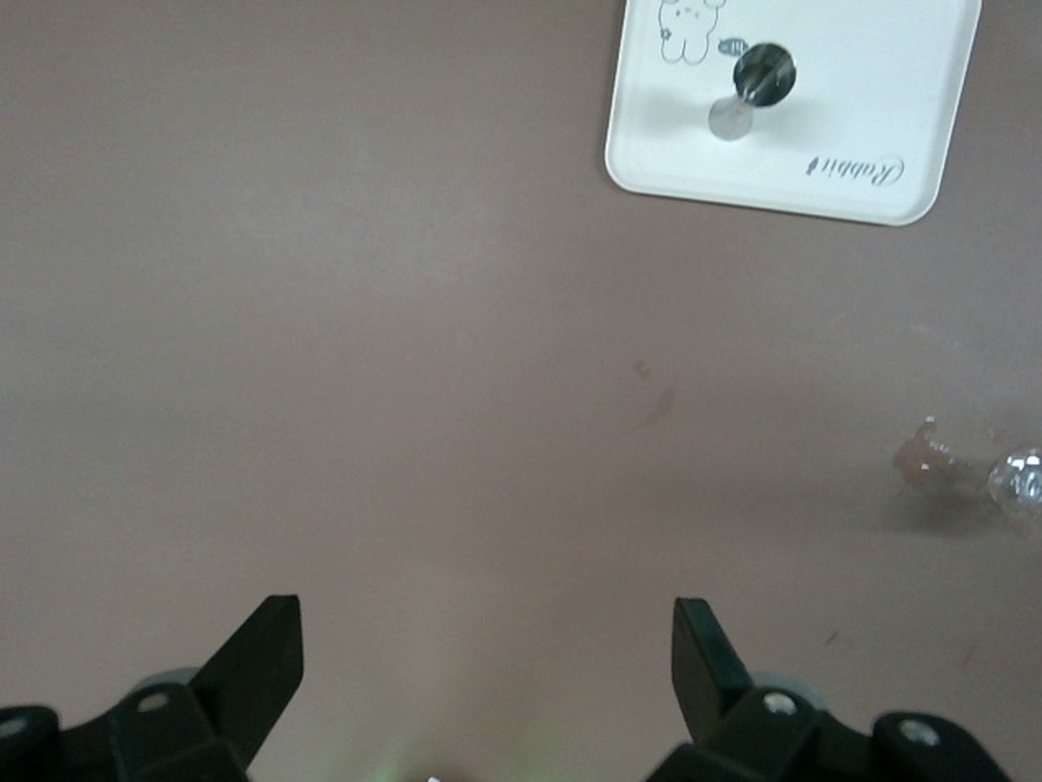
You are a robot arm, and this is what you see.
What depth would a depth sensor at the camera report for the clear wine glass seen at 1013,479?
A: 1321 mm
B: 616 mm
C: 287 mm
B
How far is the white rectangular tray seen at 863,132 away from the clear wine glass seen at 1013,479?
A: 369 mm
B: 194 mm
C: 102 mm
A
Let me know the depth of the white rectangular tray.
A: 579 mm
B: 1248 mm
A
